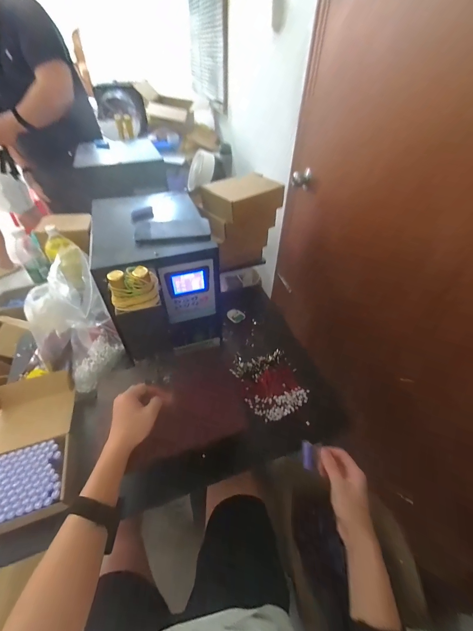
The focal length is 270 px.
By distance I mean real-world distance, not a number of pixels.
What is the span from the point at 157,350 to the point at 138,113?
205.8 cm

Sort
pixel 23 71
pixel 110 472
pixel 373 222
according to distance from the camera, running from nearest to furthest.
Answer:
pixel 110 472 → pixel 373 222 → pixel 23 71

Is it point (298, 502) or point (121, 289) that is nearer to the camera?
point (121, 289)

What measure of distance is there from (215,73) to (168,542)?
2473mm

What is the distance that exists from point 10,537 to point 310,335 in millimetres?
951

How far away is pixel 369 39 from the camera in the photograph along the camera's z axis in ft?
2.23

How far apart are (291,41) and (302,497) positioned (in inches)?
85.97

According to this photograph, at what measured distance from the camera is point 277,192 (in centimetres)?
85.3

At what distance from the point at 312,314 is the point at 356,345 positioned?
10.64 inches

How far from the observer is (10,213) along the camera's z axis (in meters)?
1.85

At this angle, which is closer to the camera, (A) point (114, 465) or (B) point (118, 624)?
(A) point (114, 465)

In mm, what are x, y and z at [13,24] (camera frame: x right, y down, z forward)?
(-798, -1043, 972)

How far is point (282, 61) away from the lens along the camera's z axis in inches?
58.08

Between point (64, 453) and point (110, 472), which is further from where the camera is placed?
point (64, 453)

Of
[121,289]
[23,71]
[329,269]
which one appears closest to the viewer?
[121,289]

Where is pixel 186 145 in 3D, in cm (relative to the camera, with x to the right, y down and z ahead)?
(-35.8, -121.7, 194.1)

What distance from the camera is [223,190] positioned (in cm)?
85.4

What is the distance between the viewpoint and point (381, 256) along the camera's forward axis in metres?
0.68

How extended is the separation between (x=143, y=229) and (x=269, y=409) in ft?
1.61

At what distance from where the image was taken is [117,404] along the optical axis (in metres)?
0.48

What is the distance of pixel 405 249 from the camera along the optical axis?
2.034 ft

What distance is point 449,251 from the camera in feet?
1.69

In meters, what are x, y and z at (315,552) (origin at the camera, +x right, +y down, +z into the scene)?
(0.297, 0.889, 1.017)
